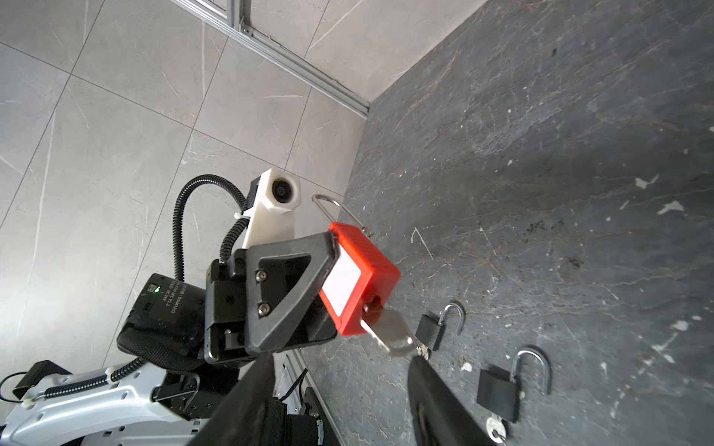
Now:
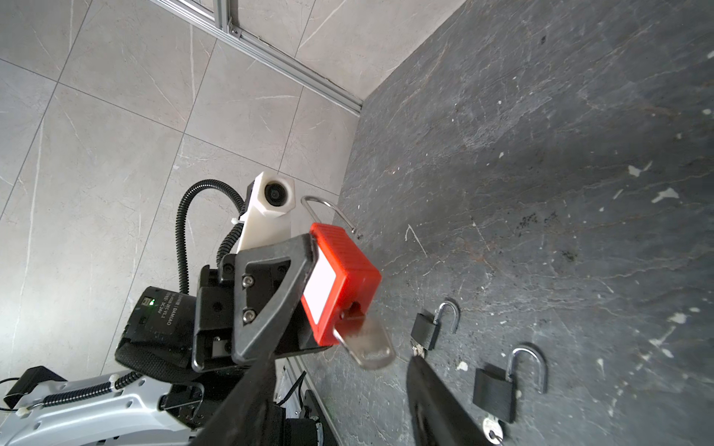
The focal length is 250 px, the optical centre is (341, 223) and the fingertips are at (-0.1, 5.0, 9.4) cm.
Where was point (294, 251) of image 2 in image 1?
[315, 248]
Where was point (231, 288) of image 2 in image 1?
[243, 282]
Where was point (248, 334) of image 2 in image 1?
[264, 326]
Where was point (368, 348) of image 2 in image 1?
[391, 338]
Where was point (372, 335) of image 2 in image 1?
[393, 327]
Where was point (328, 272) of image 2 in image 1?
[351, 269]
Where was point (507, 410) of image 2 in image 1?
[510, 410]
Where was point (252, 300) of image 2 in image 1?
[266, 294]
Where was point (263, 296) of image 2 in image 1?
[275, 290]
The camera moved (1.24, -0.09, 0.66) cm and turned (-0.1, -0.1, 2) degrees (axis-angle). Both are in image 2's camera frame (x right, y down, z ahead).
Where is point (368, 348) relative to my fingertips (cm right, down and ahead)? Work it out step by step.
In image 1: (391, 338)
Lens distortion: small
Without the rotation = (391, 338) rotated by (0.1, 0.1, -2) degrees = (395, 336)
Parallax in x = 395 − 368 = 27 px
Pixels from centre = 395 − 341 = 54 px
Depth = (focal length × move right − pixels from centre × move ahead) ÷ parallax = (250 × 1.24 − 54 × 0.66) ÷ 27 = (310 − 35.64) ÷ 27 = 274.36 ÷ 27 = 10.2 cm
Right of the camera ≈ 1.1 cm
Down from the camera ≈ 4.7 cm
Offset = (right, down, depth) − fingertips = (1.1, 4.7, 10.2) − (-0.1, 5.0, 9.4) = (1.2, -0.3, 0.8) cm
If I closed now, would that point be between the fingertips? maybe
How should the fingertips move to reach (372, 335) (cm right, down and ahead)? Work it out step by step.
In image 1: (393, 327)
Lens distortion: small
Without the rotation = (393, 327) rotated by (0.1, 0.1, -2) degrees = (397, 325)
Parallax in x = 397 − 372 = 25 px
Pixels from centre = 397 − 341 = 56 px
Depth = (focal length × move right − pixels from centre × move ahead) ÷ parallax = (250 × 1.24 − 56 × 0.66) ÷ 25 = (310 − 36.96) ÷ 25 = 273.04 ÷ 25 = 10.9 cm
Right of the camera ≈ 1.4 cm
Down from the camera ≈ 4.6 cm
Offset = (right, down, depth) − fingertips = (1.4, 4.6, 10.9) − (-0.1, 5.0, 9.4) = (1.5, -0.4, 1.5) cm
If I closed now, would that point be between the fingertips? no
